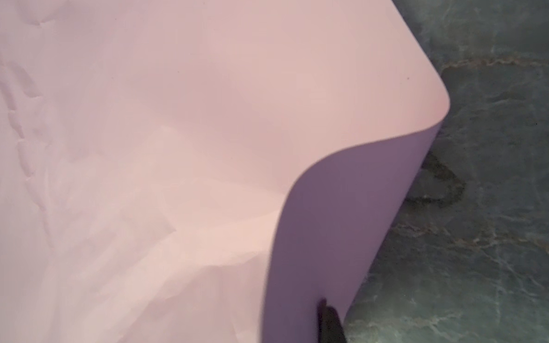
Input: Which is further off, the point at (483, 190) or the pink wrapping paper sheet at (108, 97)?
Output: pink wrapping paper sheet at (108, 97)
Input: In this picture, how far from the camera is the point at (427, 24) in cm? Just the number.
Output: 11.2
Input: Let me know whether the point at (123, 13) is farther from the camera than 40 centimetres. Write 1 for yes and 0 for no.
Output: 0
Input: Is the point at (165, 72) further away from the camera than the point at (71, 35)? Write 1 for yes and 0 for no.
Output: 0
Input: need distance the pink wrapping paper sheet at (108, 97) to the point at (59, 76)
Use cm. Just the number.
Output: 5.5
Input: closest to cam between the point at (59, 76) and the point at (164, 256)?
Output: point at (164, 256)
